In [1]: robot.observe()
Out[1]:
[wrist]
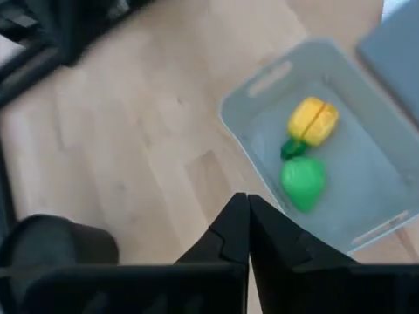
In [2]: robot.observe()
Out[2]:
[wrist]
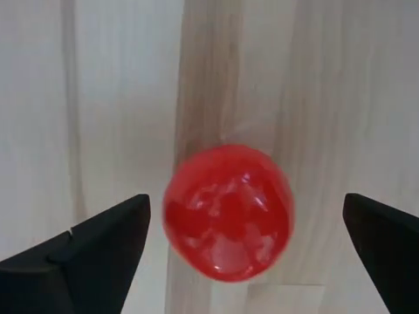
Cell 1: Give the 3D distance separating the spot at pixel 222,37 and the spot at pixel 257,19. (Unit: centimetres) Approximately 5.6 cm
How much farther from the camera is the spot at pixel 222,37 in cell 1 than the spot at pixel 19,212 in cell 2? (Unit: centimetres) 27.5 cm
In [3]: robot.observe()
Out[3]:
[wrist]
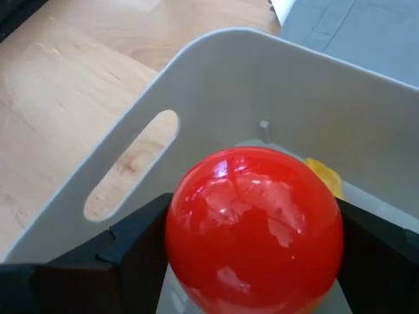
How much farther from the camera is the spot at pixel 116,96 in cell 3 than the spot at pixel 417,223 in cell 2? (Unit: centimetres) 14.9 cm
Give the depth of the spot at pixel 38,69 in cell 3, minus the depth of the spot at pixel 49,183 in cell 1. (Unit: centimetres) -20.1 cm
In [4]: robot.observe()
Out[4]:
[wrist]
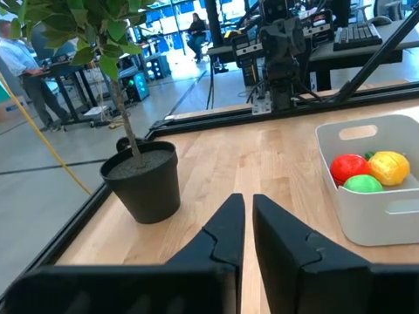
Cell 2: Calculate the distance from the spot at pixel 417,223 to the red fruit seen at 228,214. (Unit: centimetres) Approximately 5.5 cm
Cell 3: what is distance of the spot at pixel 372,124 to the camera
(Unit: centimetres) Approximately 10.6 cm
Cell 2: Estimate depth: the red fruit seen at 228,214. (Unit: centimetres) Approximately 9.3 cm
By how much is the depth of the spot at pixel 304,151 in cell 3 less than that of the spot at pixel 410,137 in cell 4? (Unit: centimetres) 24.0 cm
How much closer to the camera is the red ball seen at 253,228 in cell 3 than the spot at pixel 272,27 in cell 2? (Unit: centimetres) 4.7 cm
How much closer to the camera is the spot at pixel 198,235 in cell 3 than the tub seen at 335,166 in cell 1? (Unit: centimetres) 24.3 cm
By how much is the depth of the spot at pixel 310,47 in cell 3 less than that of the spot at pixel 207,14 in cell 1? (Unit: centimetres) 24.3 cm
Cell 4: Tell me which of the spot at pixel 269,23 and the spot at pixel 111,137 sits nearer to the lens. The spot at pixel 269,23
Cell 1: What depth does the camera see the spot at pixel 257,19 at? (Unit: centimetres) Approximately 39.5 cm
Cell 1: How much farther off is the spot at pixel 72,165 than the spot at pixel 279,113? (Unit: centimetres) Approximately 10.3 cm
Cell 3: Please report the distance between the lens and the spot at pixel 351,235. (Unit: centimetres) Approximately 8.1 cm
